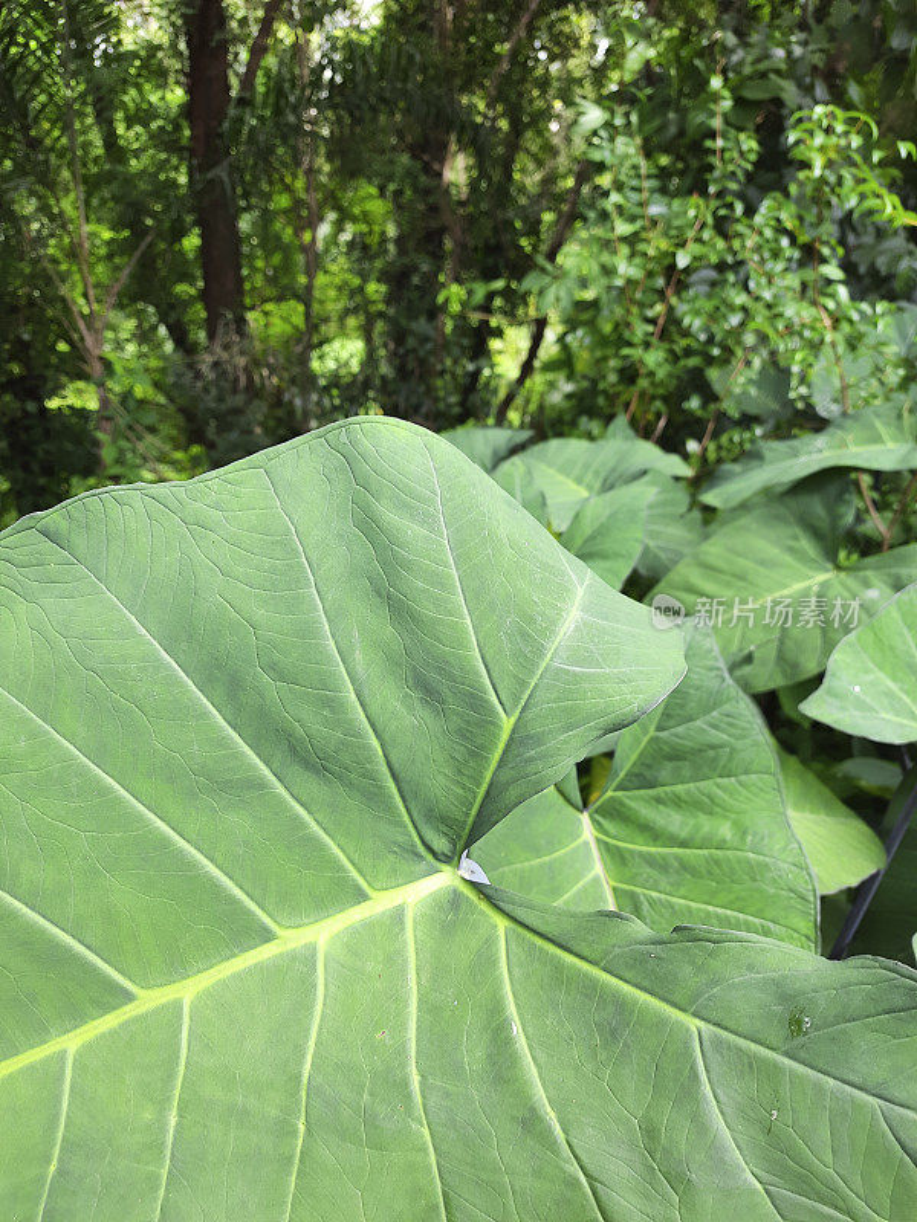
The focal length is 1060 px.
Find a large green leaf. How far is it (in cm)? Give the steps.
Position in the image: (673, 824)
Edge pixels: (483, 866), (780, 796)
Span in the image = √((780 - 483)² + (866 - 796)²) = 305 px
Real span ≈ 29.0 cm
Depth = focal length × real span / span in the image = 1060 × 29.0 / 305 = 100.8 cm
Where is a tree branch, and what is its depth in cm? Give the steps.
Position in the image: (547, 257)
Edge pixels: (502, 422), (584, 159)
Span in the image = √((584 - 502)² + (422 - 159)²) = 275 px
Real span ≈ 80.7 cm
Depth = focal length × real span / span in the image = 1060 × 80.7 / 275 = 311.1 cm
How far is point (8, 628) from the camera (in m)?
0.665
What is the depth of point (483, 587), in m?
0.729
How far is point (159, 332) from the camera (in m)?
2.884
